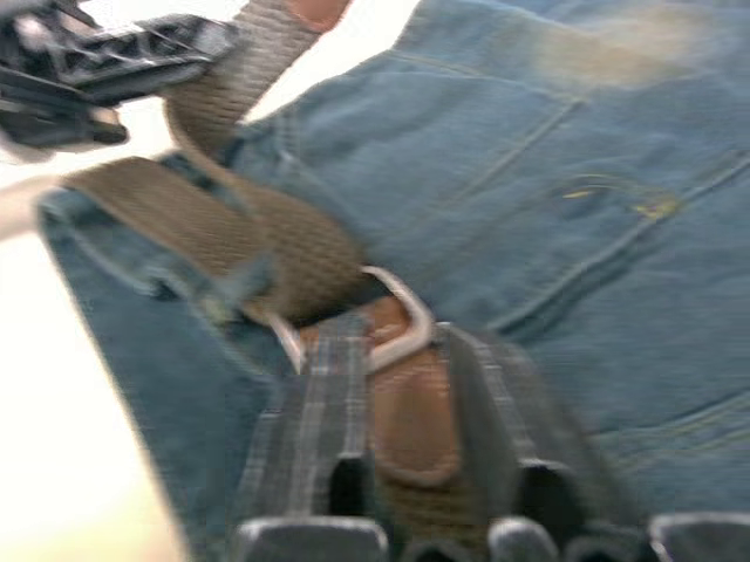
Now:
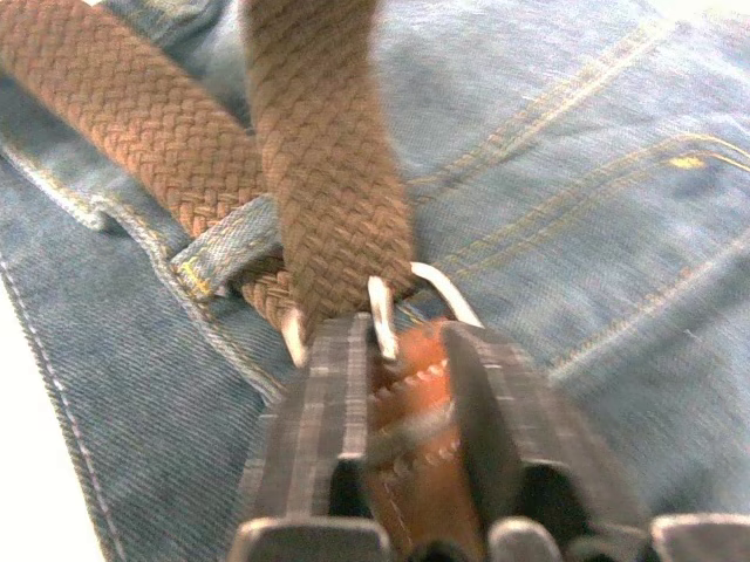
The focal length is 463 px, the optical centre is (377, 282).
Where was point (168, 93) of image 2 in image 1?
[199, 203]
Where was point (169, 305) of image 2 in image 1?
[196, 331]
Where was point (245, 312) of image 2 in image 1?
[246, 328]
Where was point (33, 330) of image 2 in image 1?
[109, 361]
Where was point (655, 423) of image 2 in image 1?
[554, 371]
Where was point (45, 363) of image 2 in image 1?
[115, 379]
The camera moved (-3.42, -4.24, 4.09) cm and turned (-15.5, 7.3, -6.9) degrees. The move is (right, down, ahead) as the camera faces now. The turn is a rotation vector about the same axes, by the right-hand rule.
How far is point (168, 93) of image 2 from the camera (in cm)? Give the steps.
Same point in image 1: (199, 203)
Lens distortion: small
Corrected for the turn = (199, 203) rotated by (15.5, -7.3, 6.9) degrees = (126, 25)
Parallax in y = 25 - 93 = -68 px
Pixels from centre = 25 - 282 = -257 px
Depth = (focal length * move down - pixels from centre * move ahead) / parallax = (463 * (-4.24) - (-257) * 4.09) / (-68) = (-1963.12 - (-1051.13)) / (-68) = -911.99 / (-68) = 13.4 cm
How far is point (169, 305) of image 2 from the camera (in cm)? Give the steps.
Same point in image 1: (196, 331)
Lens distortion: small
Corrected for the turn = (196, 331) rotated by (15.5, -7.3, 6.9) degrees = (123, 176)
Parallax in y = 176 - 305 = -129 px
Pixels from centre = 176 - 282 = -106 px
Depth = (focal length * move down - pixels from centre * move ahead) / parallax = (463 * (-4.24) - (-106) * 4.09) / (-129) = (-1963.12 - (-433.54)) / (-129) = -1529.58 / (-129) = 11.9 cm
